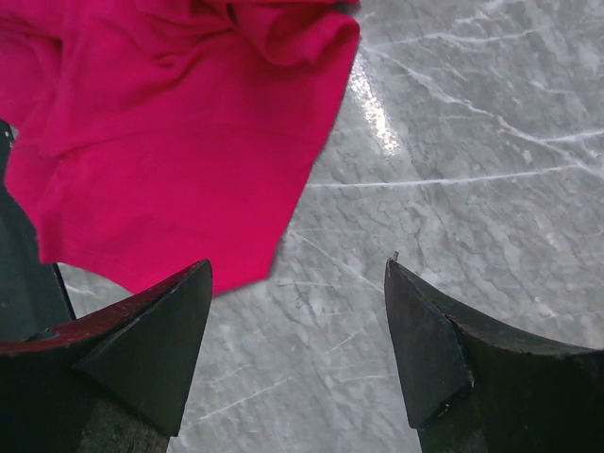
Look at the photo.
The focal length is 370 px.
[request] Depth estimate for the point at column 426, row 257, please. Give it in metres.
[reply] Estimated at 0.267 metres.
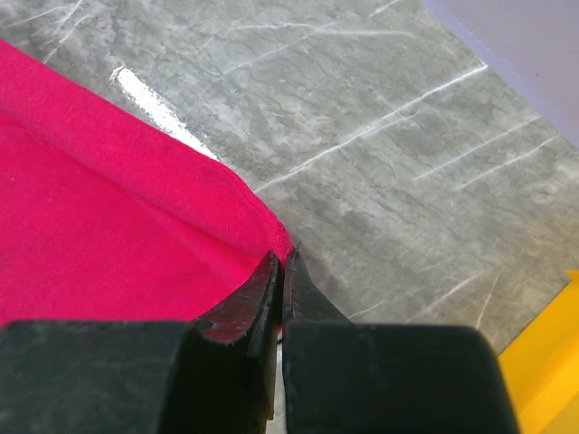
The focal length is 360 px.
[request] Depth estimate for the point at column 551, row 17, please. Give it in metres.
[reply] Estimated at 0.225 metres.
